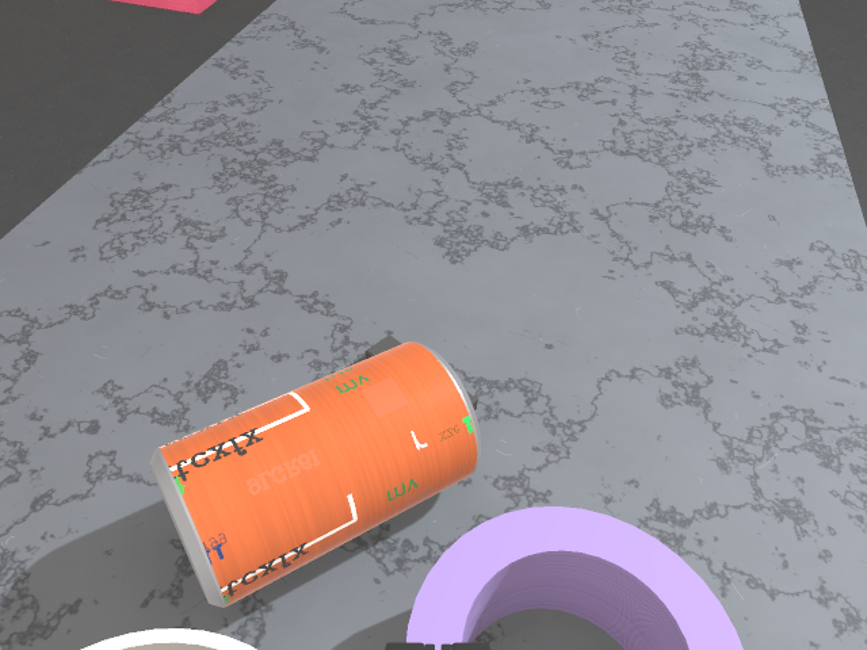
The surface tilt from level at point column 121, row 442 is 0°.
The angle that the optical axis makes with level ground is 44°.
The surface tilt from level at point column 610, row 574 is 90°.
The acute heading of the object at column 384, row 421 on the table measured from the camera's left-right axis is 33°.
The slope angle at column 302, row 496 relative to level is 46°.
